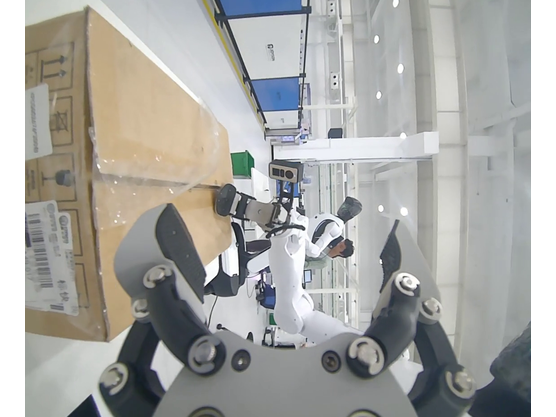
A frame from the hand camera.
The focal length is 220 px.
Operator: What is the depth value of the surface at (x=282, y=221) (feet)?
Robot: I'd estimate 1.3 ft.
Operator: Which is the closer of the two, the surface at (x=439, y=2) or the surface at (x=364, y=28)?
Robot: The surface at (x=439, y=2).
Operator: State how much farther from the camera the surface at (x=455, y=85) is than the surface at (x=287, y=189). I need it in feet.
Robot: 12.3 ft more distance.
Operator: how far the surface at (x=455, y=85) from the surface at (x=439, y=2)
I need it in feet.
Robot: roughly 6.0 ft
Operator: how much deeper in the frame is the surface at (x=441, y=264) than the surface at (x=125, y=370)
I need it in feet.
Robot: My estimate is 14.9 ft.
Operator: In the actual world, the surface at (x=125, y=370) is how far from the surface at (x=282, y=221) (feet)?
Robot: 1.1 ft or so.
